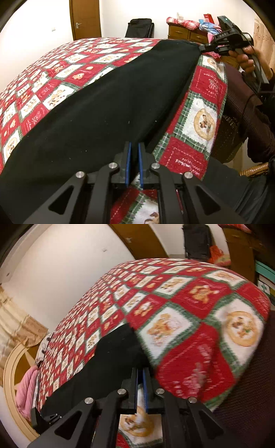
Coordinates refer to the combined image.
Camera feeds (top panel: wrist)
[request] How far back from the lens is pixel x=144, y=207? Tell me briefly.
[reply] Measured from the camera, pixel x=144, y=207 is 8.4 centimetres away.
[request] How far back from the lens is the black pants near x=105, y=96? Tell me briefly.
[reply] Measured from the camera, the black pants near x=105, y=96 is 14.6 centimetres away.
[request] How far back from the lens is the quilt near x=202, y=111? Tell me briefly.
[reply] Measured from the camera, the quilt near x=202, y=111 is 15.4 centimetres away.
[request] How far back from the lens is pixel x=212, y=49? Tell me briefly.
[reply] Measured from the camera, pixel x=212, y=49 is 21.3 centimetres away.
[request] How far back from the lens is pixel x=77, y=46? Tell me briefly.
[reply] Measured from the camera, pixel x=77, y=46 is 60.3 centimetres away.
